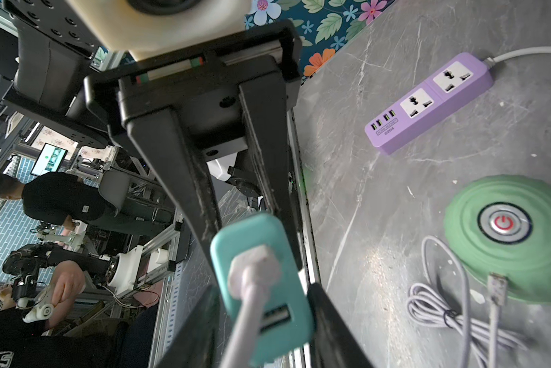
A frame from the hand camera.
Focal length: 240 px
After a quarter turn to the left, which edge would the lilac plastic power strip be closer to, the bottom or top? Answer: top
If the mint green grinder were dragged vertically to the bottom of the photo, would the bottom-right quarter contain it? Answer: yes
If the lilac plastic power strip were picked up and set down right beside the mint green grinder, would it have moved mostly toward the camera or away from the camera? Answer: toward the camera
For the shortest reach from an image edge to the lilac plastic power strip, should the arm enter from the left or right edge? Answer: right
